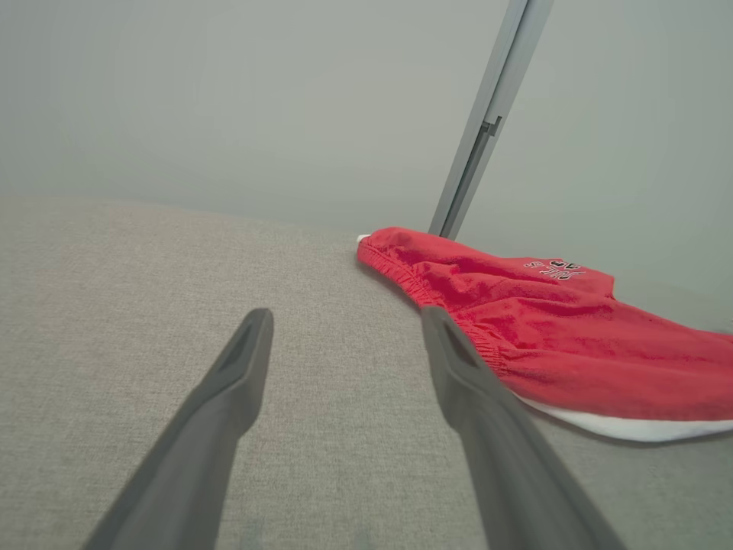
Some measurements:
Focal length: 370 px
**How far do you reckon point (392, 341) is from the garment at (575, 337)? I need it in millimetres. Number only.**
131

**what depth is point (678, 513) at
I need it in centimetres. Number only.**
20

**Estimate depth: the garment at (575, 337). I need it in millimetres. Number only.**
271

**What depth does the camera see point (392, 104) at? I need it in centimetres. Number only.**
64

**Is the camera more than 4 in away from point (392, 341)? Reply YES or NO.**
YES

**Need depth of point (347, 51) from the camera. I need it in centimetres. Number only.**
58

